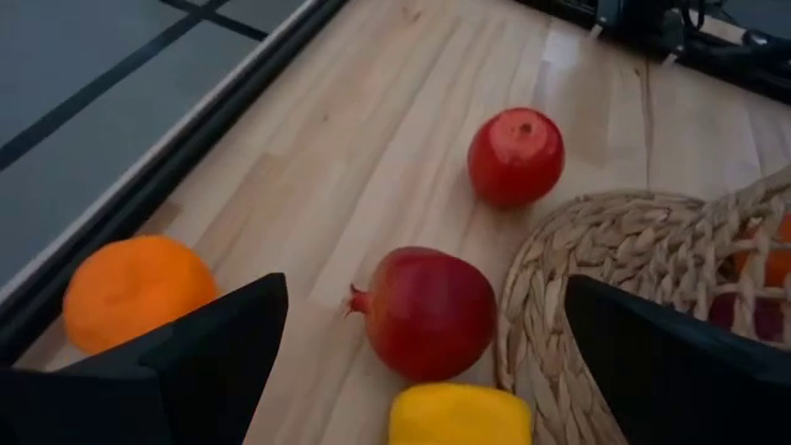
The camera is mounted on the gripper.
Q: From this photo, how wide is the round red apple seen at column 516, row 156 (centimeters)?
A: 7.6 centimeters.
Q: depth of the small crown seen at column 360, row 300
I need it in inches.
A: 9.2 inches.
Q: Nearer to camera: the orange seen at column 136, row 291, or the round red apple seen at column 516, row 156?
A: The orange.
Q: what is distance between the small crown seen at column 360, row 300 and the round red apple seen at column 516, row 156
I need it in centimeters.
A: 16.6 centimeters.
